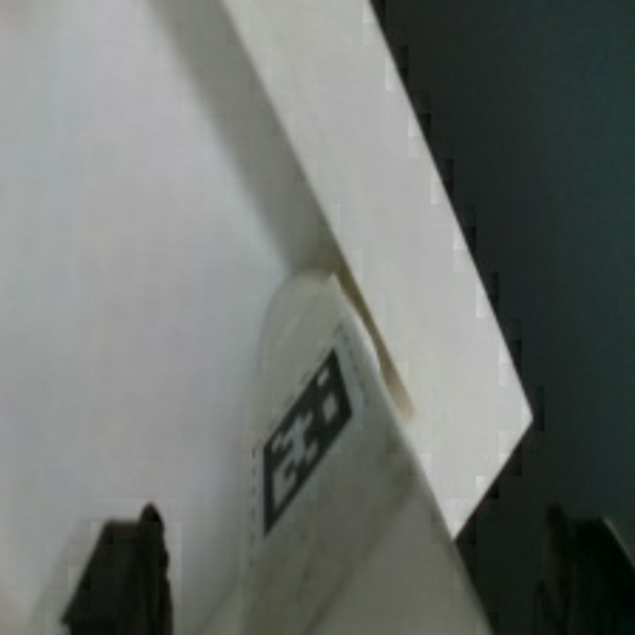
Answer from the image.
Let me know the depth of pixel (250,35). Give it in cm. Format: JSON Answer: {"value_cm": 10.9}
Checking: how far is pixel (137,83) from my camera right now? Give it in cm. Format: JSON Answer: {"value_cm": 13.2}
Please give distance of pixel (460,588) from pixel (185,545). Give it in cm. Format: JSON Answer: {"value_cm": 11.7}
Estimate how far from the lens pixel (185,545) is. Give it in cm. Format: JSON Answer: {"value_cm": 15.6}
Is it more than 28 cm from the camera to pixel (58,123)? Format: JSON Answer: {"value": false}
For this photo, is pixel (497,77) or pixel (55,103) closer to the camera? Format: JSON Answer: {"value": "pixel (55,103)"}
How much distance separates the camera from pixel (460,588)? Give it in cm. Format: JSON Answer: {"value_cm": 6.2}
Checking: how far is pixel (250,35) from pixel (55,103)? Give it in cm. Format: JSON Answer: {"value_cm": 6.3}
